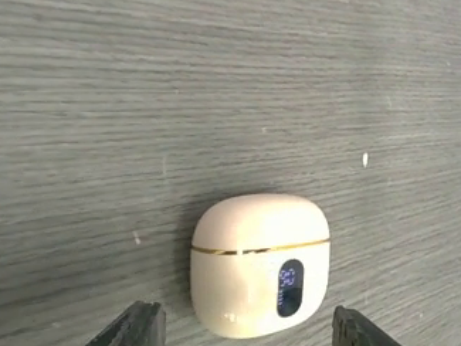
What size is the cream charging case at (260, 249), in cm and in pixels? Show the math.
Physical size ≈ 4.4 cm
Edge pixels: (260, 194), (260, 336)
Size in the image = 336 − 194 = 142 px
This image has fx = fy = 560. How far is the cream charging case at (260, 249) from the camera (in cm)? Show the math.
Distance from the camera = focal length × physical size / size in the image = 560 × 4.4 / 142 = 17.4 cm
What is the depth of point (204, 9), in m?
0.167
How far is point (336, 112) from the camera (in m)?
0.218
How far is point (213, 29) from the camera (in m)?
0.170
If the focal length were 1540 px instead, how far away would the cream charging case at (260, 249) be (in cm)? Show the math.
Distance from the camera = focal length × physical size / size in the image = 1540 × 4.4 / 142 = 47.7 cm
